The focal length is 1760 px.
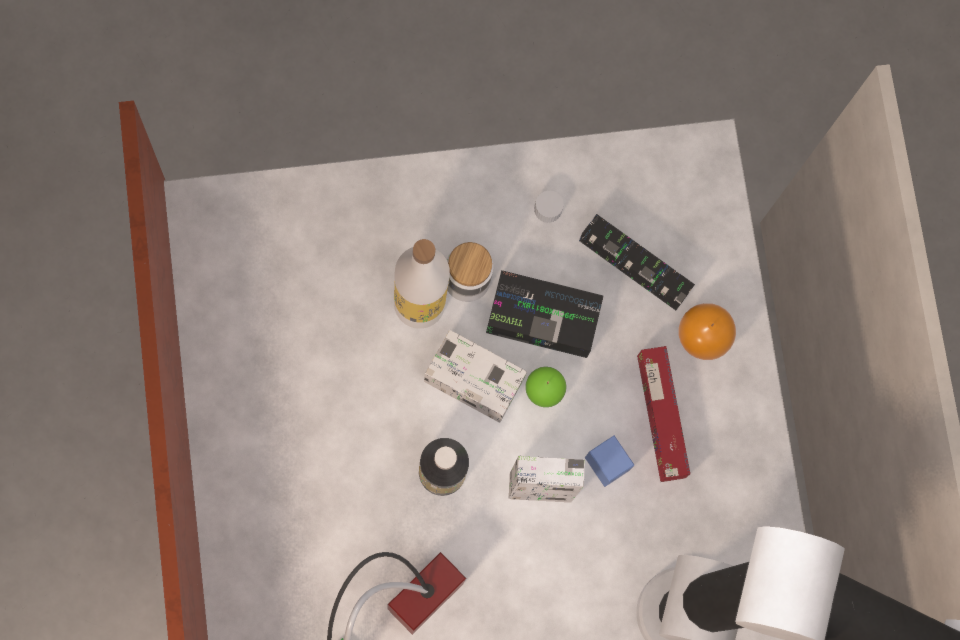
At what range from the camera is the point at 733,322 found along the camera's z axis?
8.453 feet

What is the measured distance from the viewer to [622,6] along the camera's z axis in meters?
3.480

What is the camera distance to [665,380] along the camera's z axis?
2.563 metres

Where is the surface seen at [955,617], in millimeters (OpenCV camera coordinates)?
(682, 426, 2528)

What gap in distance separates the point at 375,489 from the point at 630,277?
495mm

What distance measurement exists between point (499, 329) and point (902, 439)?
2.111 feet

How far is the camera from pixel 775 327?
3.348 meters

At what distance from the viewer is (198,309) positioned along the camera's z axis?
259.8cm

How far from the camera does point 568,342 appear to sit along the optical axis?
2.563 m

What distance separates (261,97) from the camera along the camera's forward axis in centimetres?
339.8

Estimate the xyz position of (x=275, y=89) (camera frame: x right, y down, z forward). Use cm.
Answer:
(-39.5, -44.5, 340.3)

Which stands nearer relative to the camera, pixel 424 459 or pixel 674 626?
pixel 674 626

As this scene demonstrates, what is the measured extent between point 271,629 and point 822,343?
1121 mm

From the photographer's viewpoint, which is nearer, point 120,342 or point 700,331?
point 700,331

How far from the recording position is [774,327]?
3.348m

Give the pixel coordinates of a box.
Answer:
(474, 376)

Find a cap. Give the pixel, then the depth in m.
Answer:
(548, 206), 2.633 m

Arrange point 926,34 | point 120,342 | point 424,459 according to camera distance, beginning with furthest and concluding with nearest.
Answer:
point 926,34 > point 120,342 > point 424,459

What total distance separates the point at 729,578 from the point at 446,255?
0.760 metres
